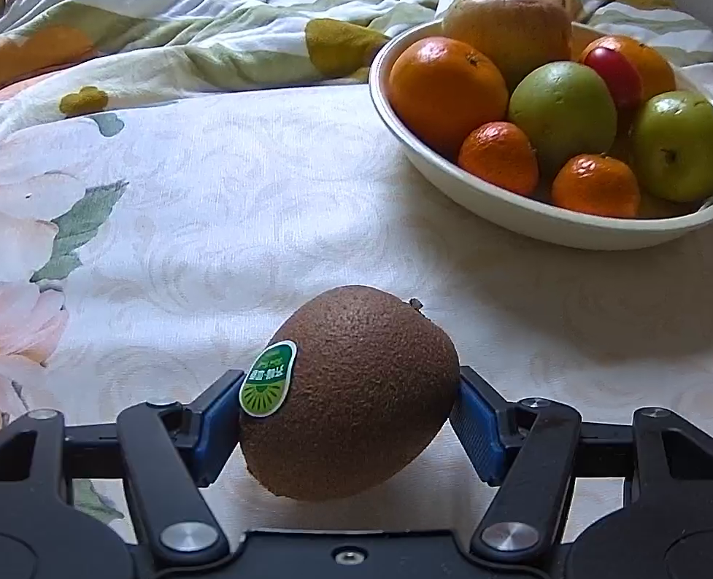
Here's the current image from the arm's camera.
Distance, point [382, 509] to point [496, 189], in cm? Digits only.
11.6
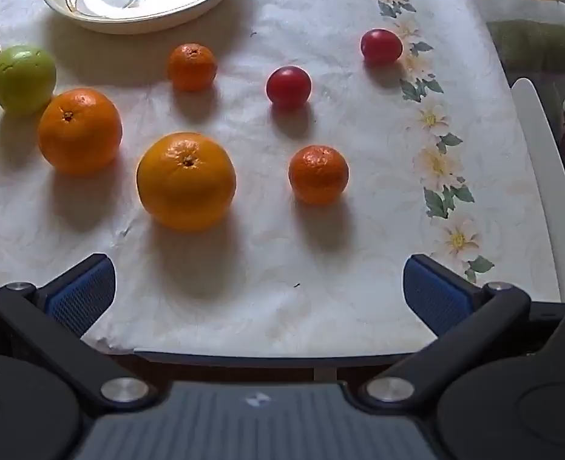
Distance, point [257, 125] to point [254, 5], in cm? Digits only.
12.8
